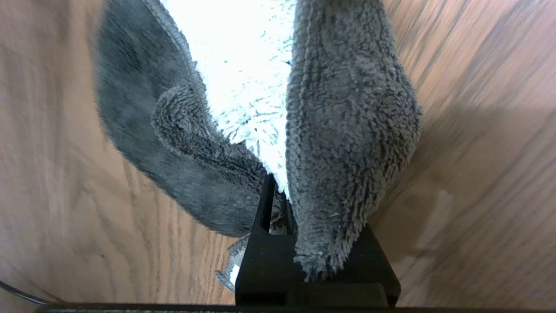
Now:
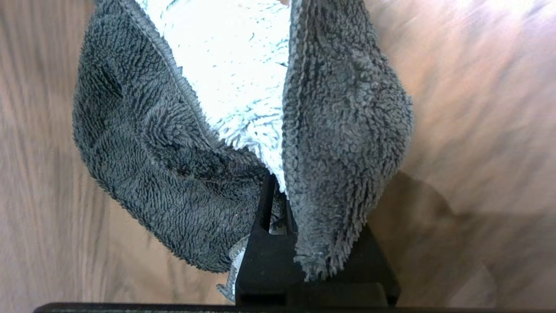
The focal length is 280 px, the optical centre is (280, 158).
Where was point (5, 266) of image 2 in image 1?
out of view
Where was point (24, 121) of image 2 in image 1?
out of view
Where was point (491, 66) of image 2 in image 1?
out of view
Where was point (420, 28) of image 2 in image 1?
out of view
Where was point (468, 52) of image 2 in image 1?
out of view
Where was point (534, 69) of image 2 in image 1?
out of view
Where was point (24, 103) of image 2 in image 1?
out of view
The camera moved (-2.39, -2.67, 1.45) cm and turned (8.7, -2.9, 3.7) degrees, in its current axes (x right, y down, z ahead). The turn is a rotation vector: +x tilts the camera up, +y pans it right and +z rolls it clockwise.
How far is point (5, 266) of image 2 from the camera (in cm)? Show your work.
Same point in image 1: out of view, so can't triangulate
Depth: about 26.2 cm
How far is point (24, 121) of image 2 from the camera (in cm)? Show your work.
Same point in image 1: out of view, so can't triangulate
Depth: about 18.7 cm
